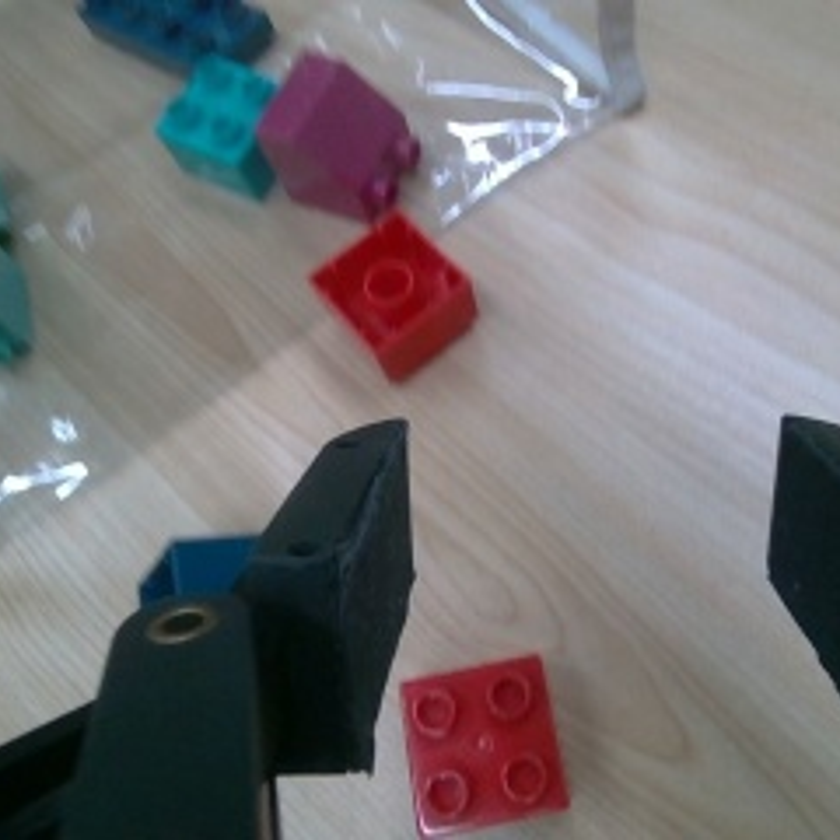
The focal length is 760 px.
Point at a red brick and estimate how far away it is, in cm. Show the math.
Pixel: (488, 740)
Edge pixels: (411, 761), (555, 731)
Span in pixels = sqrt((555 - 411)^2 + (761 - 731)^2) = 147 px
True span: about 3.0 cm
Distance from the camera = focal length * true span / span in pixels = 760 * 3.0 / 147 = 15.5 cm
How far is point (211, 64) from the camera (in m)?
0.231
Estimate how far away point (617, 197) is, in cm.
22.8
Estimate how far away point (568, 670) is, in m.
0.180
